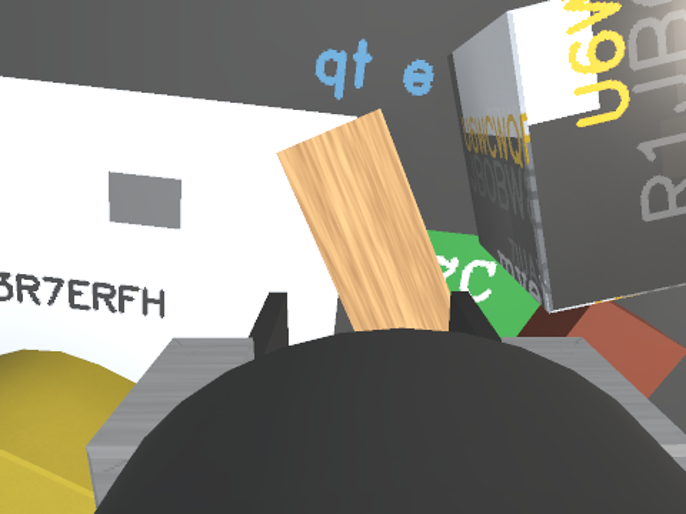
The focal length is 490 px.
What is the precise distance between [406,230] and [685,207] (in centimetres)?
6.6

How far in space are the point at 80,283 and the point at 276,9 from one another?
115mm

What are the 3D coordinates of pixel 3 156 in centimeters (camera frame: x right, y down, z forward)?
(-11.2, -3.3, 16.5)

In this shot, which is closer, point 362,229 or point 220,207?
point 362,229

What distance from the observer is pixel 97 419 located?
16.2cm

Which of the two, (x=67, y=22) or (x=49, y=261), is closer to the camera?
(x=67, y=22)

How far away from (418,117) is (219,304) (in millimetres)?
94

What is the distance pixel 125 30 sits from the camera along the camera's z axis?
153mm

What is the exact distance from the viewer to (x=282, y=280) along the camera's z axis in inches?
6.82

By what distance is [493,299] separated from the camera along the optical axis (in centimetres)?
17.3

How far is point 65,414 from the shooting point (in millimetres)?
157

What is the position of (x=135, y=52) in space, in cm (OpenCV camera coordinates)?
(-6.5, -6.4, 15.5)

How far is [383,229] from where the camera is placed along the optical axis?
139 mm

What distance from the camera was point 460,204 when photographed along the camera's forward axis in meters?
0.164

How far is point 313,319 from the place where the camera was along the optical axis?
0.580 ft

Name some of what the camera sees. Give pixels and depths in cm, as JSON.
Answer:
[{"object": "block", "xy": [369, 226], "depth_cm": 13.9}, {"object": "box", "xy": [610, 144], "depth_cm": 9.5}]

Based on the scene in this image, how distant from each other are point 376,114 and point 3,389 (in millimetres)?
143

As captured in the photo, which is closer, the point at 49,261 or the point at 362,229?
the point at 362,229
